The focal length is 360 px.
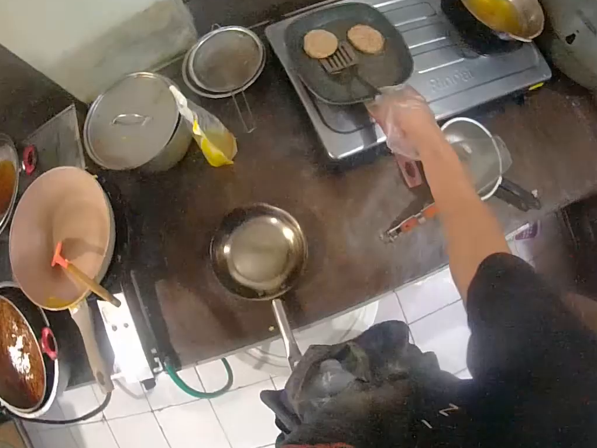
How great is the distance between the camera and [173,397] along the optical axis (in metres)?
1.403

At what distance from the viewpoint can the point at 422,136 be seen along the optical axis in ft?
1.463

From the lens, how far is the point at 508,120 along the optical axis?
0.785 metres

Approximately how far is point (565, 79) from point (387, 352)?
90.5cm

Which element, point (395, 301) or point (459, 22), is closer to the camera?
point (459, 22)

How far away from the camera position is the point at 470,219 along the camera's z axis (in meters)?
0.392

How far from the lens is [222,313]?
2.601 ft

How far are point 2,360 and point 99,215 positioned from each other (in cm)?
61.2

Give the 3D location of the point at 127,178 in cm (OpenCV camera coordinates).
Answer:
(-44.4, -11.9, 85.7)

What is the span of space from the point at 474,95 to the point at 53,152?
116.7 centimetres

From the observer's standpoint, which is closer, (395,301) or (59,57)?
(59,57)

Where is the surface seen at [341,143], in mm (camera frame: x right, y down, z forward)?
(88, -163, 718)

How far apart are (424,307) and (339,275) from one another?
84.2cm

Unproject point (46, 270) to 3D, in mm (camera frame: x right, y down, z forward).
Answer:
(-619, 115, 726)

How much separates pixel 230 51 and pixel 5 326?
1012mm

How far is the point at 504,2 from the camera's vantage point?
68.0 cm

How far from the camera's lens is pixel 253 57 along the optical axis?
2.676 feet

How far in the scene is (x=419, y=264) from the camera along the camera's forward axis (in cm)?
81.0

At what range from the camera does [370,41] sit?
707 millimetres

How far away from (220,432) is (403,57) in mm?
1560
